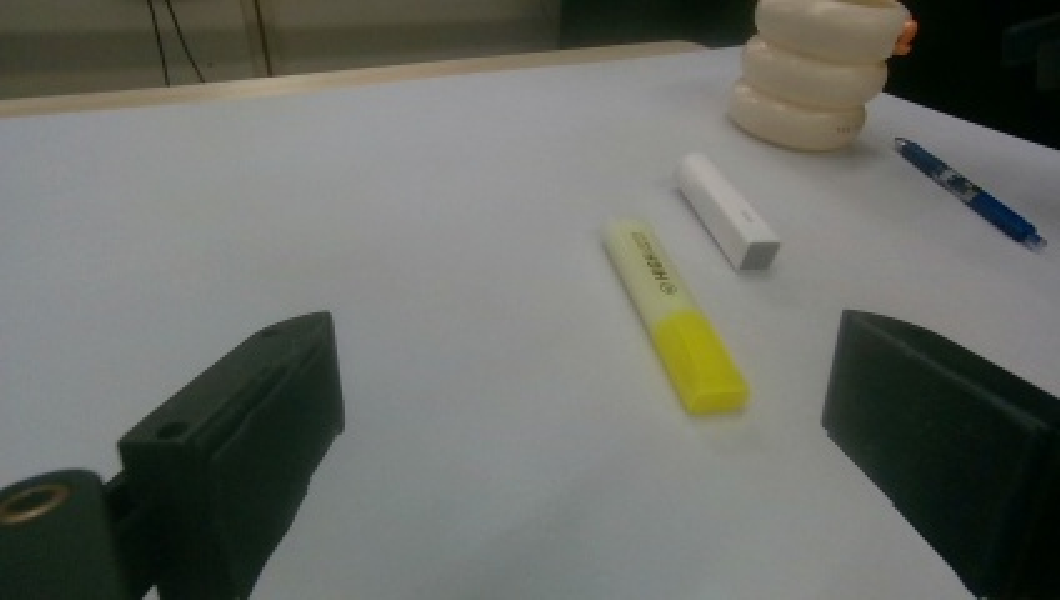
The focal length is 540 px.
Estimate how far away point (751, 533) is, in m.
0.166
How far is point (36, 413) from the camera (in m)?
0.174
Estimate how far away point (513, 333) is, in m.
0.224
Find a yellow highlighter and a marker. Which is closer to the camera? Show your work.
Yellow highlighter: pixel (701, 368), depth ≈ 19.9 cm
Marker: pixel (991, 208), depth ≈ 34.5 cm
Depths: 19.9 < 34.5
Closer: yellow highlighter
